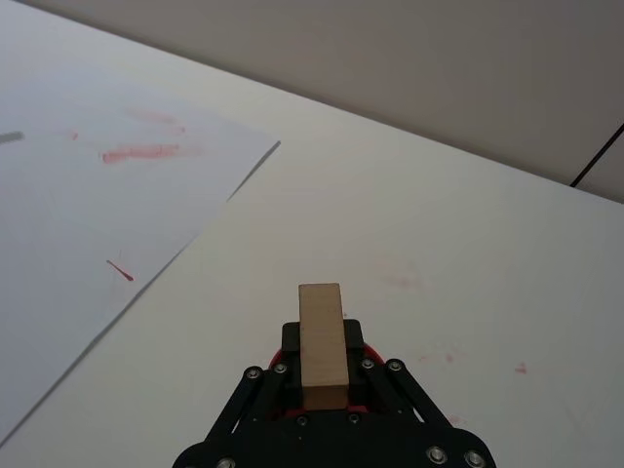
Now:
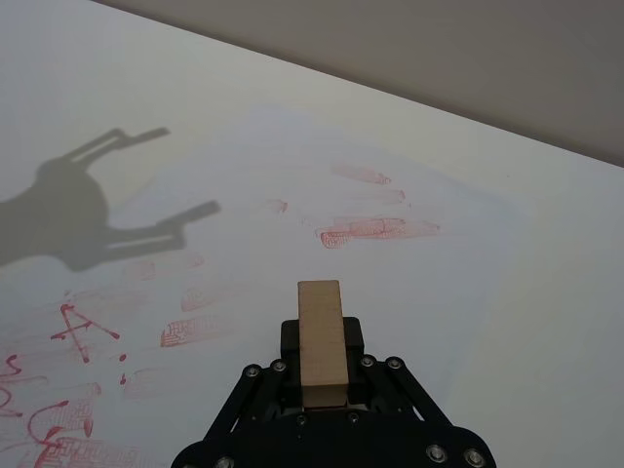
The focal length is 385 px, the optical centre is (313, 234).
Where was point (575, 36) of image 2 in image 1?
[326, 26]
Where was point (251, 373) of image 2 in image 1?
on the gripper
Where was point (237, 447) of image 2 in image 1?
on the gripper
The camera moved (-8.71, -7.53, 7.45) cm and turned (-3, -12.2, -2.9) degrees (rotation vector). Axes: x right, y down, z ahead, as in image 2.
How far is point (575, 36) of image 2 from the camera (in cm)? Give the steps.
Same point in image 1: (326, 26)
Lens distortion: small
Without the rotation = (326, 26) rotated by (3, 12.2, 2.9) degrees = (424, -5)
Shift in x = 424 − 575 = -151 px
Pixels from centre = 424 − 313 = 111 px
Depth = (focal length × move right − pixels from centre × move ahead) / shift = (385 × (-8.71) − 111 × 7.45) / (-151) = (-3353.35 − 826.95) / (-151) = -4180.3 / (-151) = 27.7 cm
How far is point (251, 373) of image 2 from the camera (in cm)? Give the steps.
Same point in image 1: it moves with the camera, so can't triangulate
Depth by eye ≈ 14.4 cm
